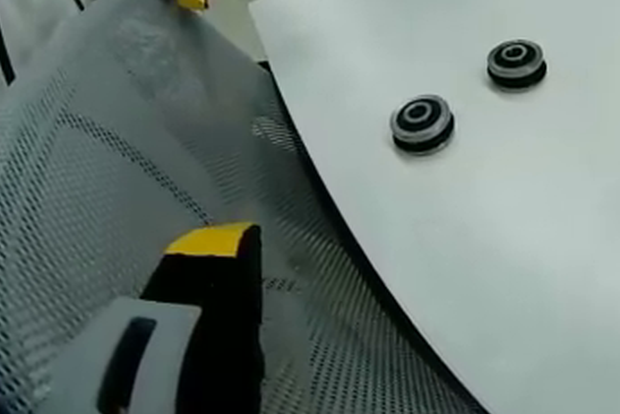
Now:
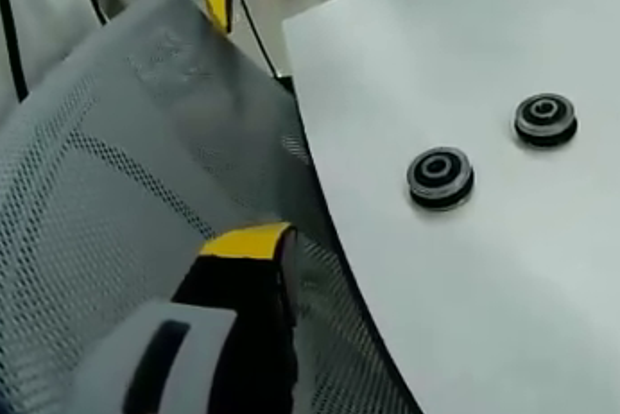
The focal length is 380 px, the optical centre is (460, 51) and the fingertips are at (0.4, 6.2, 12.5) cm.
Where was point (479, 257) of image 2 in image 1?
[466, 197]
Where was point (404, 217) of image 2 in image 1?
[389, 162]
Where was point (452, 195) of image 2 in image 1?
[434, 138]
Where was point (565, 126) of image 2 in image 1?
[535, 68]
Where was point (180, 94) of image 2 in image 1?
[159, 74]
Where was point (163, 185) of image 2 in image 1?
[150, 161]
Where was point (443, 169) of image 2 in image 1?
[424, 114]
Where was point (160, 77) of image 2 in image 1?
[140, 58]
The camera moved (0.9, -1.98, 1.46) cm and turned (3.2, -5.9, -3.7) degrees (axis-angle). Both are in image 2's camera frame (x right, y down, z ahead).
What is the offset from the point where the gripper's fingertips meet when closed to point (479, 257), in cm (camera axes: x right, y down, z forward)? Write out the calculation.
In image 1: (466, 197)
Lens distortion: too large to triangulate
Estimated depth ≈ 18.9 cm
Right of the camera ≈ 1.1 cm
Down from the camera ≈ 11.4 cm
Offset = (right, down, depth) - fingertips = (1.1, 11.4, 18.9) - (0.4, 6.2, 12.5) = (0.7, 5.2, 6.4) cm
Would closing now pinch that exact spot? no
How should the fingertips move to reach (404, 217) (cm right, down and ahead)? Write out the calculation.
In image 1: (389, 162)
Lens distortion: too large to triangulate
Estimated depth ≈ 22.4 cm
Right of the camera ≈ -3.6 cm
Down from the camera ≈ 10.6 cm
Offset = (right, down, depth) - fingertips = (-3.6, 10.6, 22.4) - (0.4, 6.2, 12.5) = (-4.0, 4.4, 9.9) cm
Would closing now pinch that exact spot? no
